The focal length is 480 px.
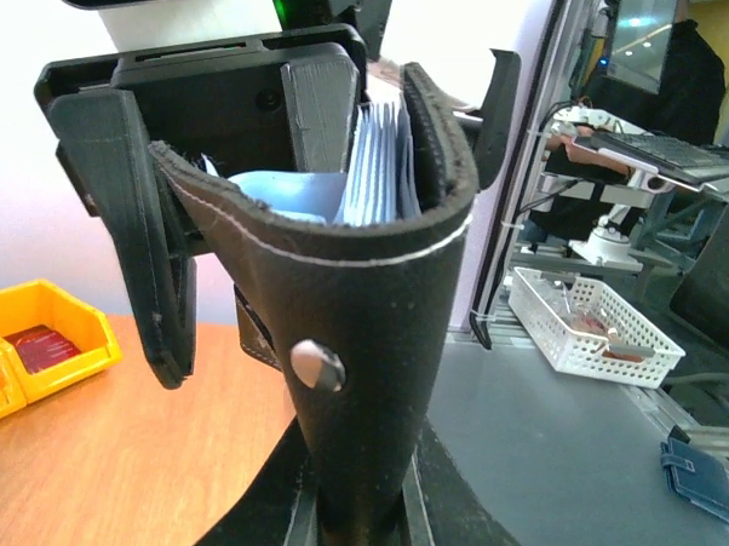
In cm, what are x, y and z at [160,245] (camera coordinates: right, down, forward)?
(-4.9, -0.7, 11.3)

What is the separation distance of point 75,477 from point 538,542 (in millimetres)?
487

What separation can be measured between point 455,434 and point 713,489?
0.324 metres

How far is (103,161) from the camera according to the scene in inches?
4.58

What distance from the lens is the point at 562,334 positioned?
799 mm

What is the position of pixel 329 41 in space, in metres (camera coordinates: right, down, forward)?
(-0.011, -0.074, 0.151)

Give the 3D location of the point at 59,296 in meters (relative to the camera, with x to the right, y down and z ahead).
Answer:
(-0.420, 0.032, 0.642)

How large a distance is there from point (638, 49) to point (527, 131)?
17.6cm

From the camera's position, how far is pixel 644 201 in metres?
0.803

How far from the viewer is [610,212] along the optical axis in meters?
1.330

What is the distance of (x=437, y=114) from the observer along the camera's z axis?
63mm

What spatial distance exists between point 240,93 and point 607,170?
76.6 centimetres

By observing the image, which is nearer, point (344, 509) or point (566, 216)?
point (344, 509)

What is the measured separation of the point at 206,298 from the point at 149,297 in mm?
711

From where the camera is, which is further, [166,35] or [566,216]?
[566,216]

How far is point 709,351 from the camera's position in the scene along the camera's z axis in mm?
1973

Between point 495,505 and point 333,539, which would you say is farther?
point 495,505

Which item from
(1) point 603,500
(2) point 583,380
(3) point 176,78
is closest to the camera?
(3) point 176,78

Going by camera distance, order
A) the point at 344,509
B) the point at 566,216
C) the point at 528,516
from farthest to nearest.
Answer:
the point at 566,216 → the point at 528,516 → the point at 344,509

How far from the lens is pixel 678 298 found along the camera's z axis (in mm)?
1955

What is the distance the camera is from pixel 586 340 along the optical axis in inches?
30.39

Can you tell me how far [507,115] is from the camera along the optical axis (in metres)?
0.430

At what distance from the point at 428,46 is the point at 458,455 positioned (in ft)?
1.561
